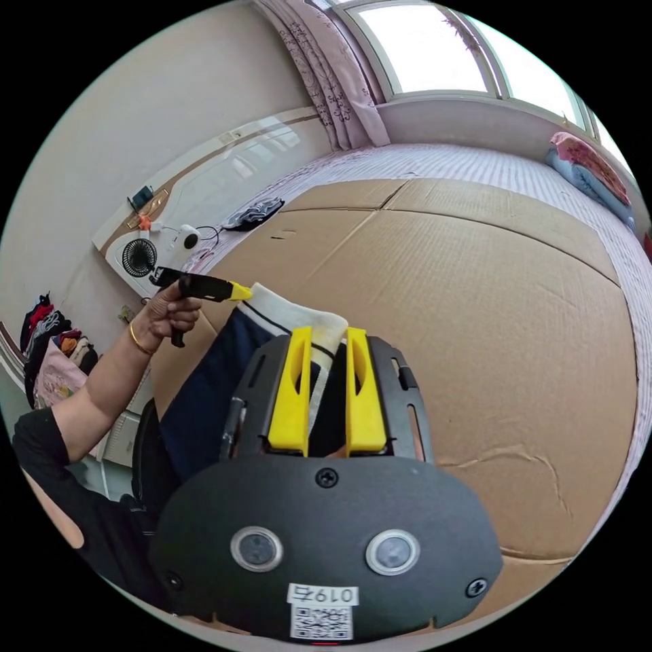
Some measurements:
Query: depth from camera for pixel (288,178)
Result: 1648mm
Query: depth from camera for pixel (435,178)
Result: 647mm
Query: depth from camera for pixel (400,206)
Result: 596mm
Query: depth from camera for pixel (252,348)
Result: 368mm
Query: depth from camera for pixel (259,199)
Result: 1477mm
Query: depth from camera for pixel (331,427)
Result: 246mm
